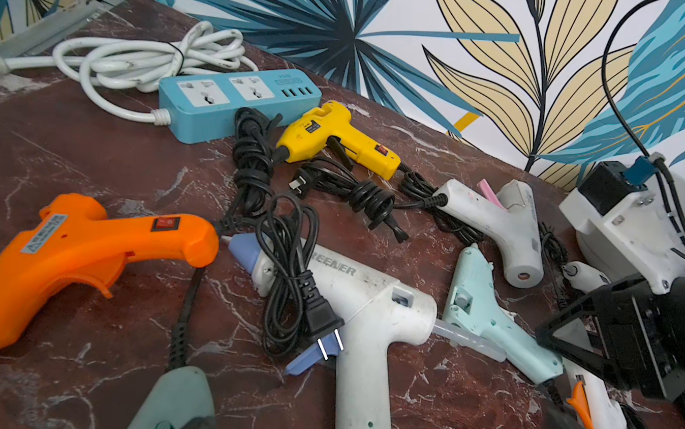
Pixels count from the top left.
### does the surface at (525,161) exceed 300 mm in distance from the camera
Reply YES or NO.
YES

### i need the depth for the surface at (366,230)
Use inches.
13.5

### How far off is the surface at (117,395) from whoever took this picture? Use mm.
201

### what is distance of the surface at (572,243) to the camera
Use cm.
45.6

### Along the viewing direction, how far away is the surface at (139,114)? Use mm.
317

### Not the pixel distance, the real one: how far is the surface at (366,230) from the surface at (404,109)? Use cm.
27.0

